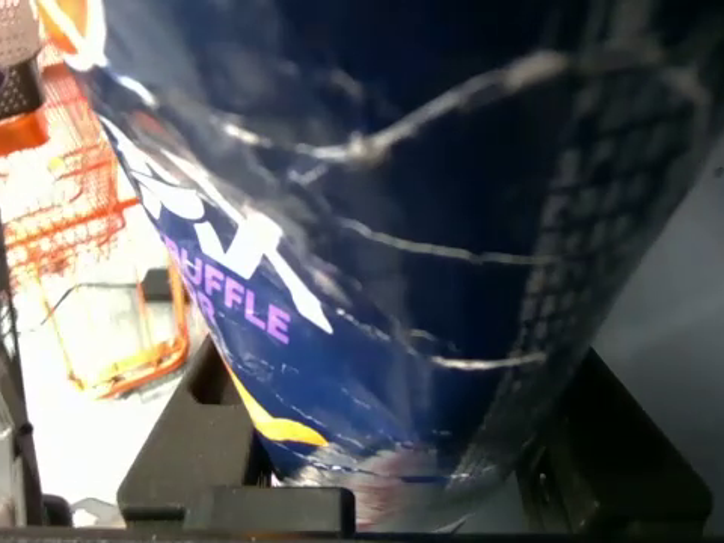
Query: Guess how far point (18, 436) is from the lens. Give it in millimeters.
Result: 369
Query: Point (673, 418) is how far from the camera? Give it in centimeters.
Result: 24
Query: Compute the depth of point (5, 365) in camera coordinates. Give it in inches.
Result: 15
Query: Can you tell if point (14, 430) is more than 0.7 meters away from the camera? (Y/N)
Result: N
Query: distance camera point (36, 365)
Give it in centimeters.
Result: 130
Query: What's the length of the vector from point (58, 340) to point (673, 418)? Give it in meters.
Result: 1.48
